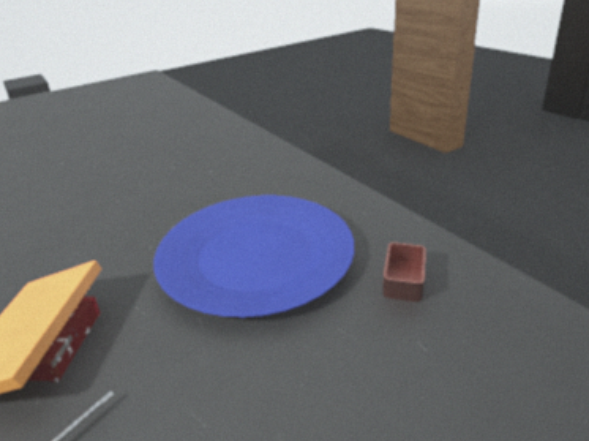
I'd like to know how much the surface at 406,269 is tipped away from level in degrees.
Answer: approximately 2 degrees
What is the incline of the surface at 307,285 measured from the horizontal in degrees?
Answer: approximately 14 degrees
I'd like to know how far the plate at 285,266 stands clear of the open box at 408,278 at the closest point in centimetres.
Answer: approximately 3.9cm
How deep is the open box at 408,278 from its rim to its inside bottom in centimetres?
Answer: approximately 2.3cm
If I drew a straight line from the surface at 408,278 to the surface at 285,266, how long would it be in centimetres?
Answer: approximately 14.2cm
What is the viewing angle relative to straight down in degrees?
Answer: approximately 57 degrees
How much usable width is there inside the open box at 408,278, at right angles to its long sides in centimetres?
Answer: approximately 3.7cm
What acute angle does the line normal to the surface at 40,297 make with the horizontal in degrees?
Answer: approximately 70 degrees
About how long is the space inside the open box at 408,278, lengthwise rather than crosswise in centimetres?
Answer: approximately 6.3cm
